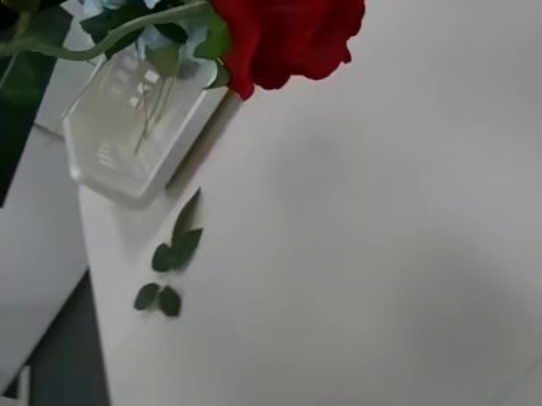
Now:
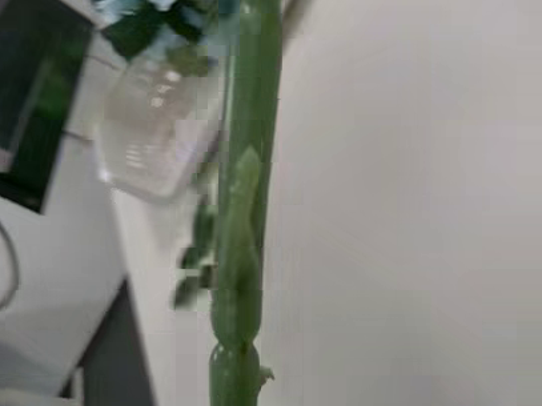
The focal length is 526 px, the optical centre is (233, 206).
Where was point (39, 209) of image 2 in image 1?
[0, 202]
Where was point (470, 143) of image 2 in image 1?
[458, 169]
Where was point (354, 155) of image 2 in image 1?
[337, 171]
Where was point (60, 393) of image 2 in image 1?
[4, 392]
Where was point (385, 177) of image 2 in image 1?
[367, 197]
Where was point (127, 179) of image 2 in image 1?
[97, 177]
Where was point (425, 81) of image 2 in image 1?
[414, 103]
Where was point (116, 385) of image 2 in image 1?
[64, 387]
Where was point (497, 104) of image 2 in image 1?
[487, 132]
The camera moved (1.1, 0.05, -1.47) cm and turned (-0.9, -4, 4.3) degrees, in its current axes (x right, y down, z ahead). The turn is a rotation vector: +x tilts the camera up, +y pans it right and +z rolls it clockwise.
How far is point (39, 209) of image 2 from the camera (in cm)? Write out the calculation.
In image 1: (0, 202)
Lens distortion: small
Without the rotation = (0, 202) rotated by (0.9, 4, -4.3) degrees = (43, 210)
Disparity in x = 43 - 39 = 4 px, too small to triangulate
Estimated depth ≈ 140.8 cm
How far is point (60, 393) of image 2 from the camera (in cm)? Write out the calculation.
In image 1: (4, 392)
Lens distortion: small
Without the rotation = (4, 392) rotated by (0.9, 4, -4.3) degrees = (61, 393)
Disparity in x = 61 - 60 = 1 px, too small to triangulate
Estimated depth ≈ 320.5 cm
